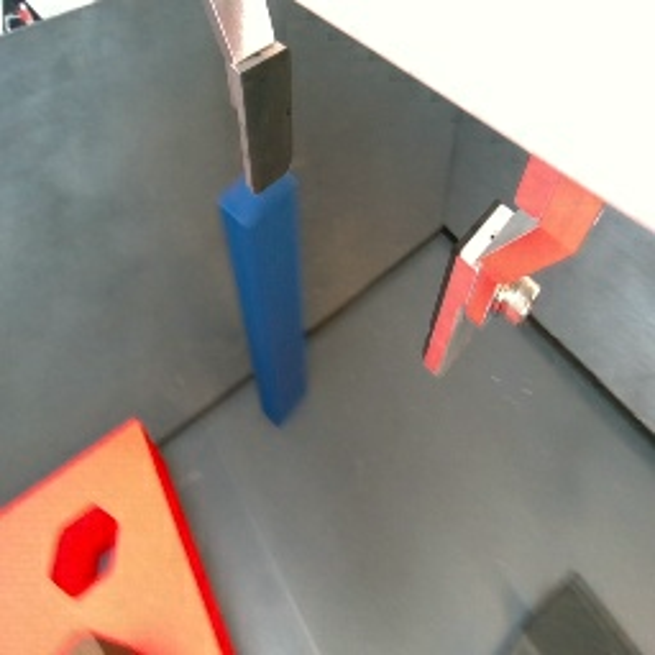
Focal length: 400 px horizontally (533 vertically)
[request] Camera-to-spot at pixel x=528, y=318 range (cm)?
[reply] 34.0 centimetres
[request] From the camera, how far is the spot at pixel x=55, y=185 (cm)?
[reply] 24.5 centimetres
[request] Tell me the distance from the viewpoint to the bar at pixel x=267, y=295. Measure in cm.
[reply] 21.1 centimetres
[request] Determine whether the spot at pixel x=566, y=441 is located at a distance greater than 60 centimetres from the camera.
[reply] No
